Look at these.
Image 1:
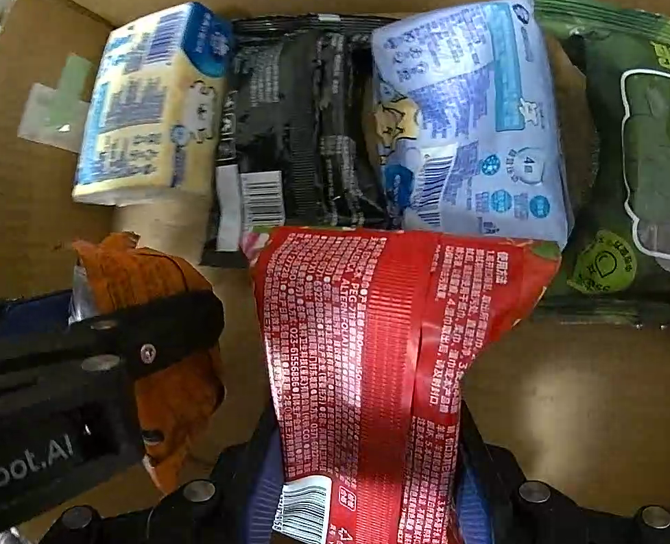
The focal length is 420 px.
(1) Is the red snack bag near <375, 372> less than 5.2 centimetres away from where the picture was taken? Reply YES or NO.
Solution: NO
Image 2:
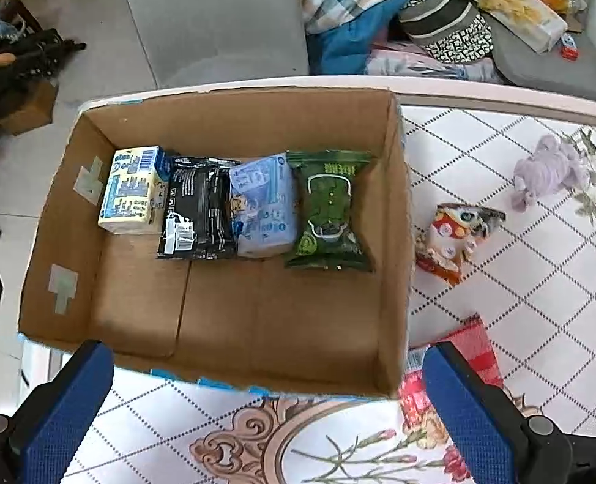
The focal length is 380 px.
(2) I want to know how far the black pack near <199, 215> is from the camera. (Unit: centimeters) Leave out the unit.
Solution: 37.9
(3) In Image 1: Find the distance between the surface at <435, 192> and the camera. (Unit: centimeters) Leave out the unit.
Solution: 14.0
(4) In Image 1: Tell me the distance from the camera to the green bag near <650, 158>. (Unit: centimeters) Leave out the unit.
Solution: 9.3
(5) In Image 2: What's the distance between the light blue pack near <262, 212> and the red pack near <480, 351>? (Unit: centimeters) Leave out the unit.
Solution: 24.3
